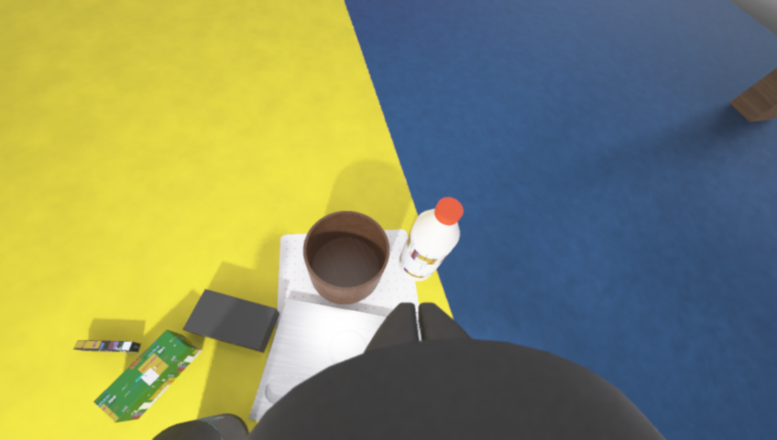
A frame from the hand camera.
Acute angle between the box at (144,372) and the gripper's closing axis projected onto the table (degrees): 57
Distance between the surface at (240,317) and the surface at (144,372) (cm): 10.7
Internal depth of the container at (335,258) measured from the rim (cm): 7.6
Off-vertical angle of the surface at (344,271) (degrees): 90
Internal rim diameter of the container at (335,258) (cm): 10.6
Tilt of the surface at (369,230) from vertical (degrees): 1
